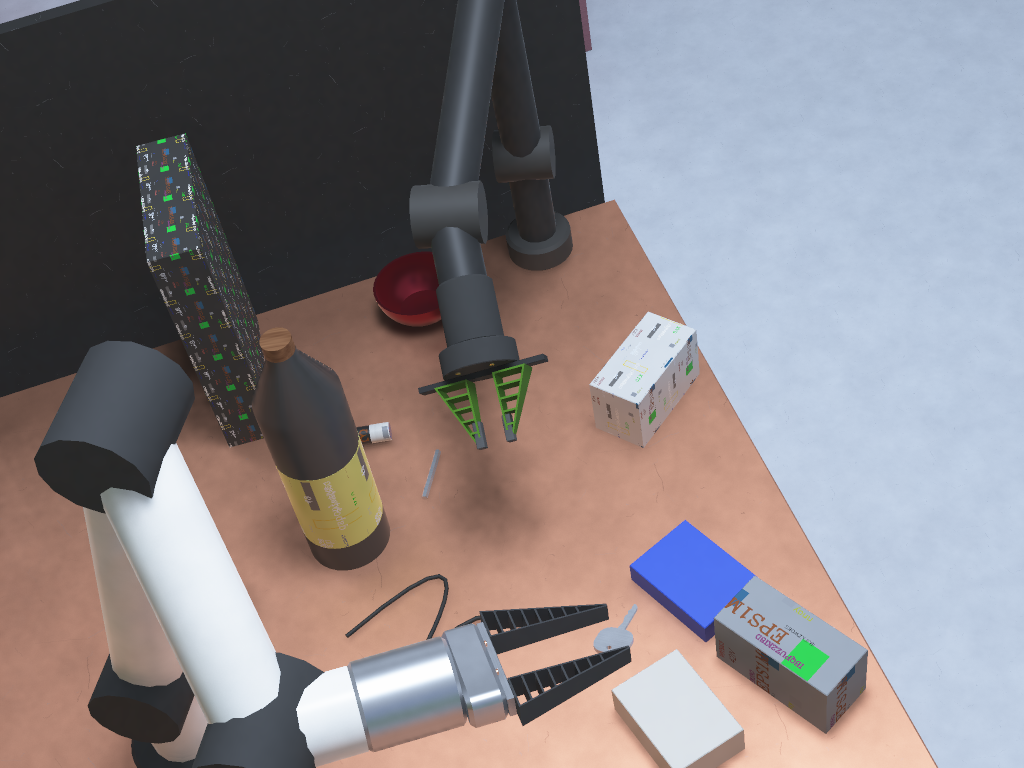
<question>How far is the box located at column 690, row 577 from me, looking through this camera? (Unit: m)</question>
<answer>1.5 m</answer>
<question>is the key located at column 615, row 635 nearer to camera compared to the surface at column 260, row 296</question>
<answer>yep</answer>
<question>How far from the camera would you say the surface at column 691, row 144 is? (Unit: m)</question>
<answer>3.0 m</answer>
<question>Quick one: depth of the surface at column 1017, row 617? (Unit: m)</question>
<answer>2.2 m</answer>
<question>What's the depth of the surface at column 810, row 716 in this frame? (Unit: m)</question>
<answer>1.4 m</answer>
